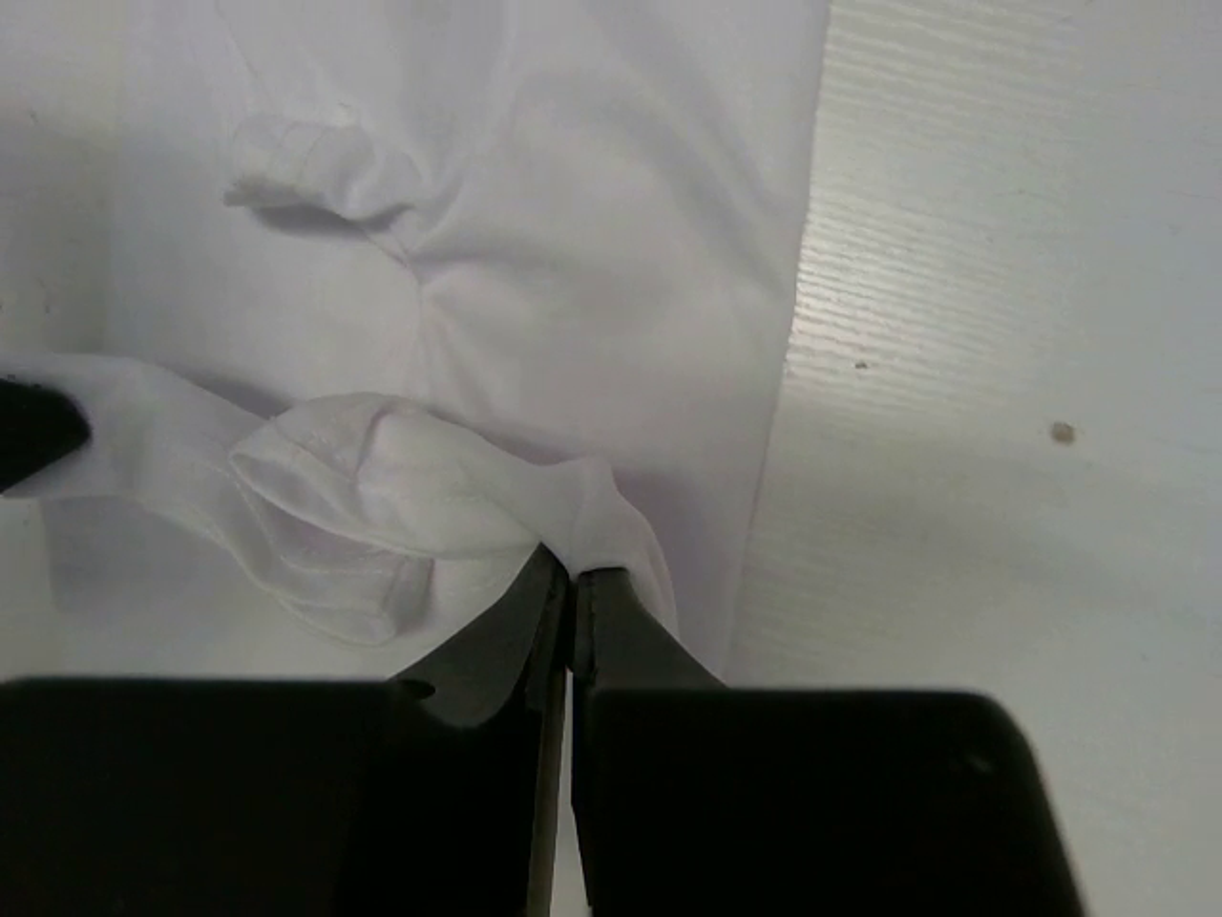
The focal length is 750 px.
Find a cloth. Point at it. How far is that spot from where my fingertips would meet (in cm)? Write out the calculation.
Where the fingertips would meet: at (579, 553), depth ≈ 14.9 cm
Cloth: at (363, 507), depth ≈ 17.6 cm
Ahead = object depth − fingertip depth = 17.6 − 14.9 = 2.7 cm
Right of the fingertips ≈ -5.2 cm
Down from the fingertips ≈ -0.8 cm
Straight-line distance = √(ahead² + right² + down²) = √(2.7² + (-5.2)² + (-0.8)²) = 5.9 cm
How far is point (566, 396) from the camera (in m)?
0.22
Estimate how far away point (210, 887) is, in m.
0.03
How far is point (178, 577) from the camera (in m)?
0.25
